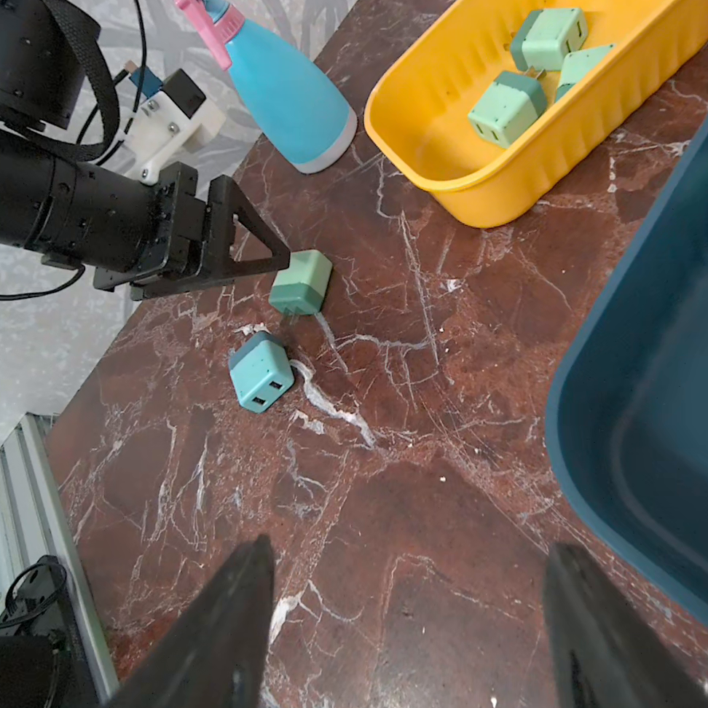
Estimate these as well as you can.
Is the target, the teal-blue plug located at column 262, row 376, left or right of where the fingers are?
My answer: left.
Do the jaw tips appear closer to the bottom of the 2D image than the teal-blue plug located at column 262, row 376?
Yes.
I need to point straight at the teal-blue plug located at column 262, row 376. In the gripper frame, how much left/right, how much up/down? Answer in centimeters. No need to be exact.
Go 11 centimeters to the left and 14 centimeters down.
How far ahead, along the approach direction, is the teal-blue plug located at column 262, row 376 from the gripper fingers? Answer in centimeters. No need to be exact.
24 centimeters in the pointing direction.
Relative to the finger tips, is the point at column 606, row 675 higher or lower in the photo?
In the photo, the point at column 606, row 675 appears lower than the finger tips.
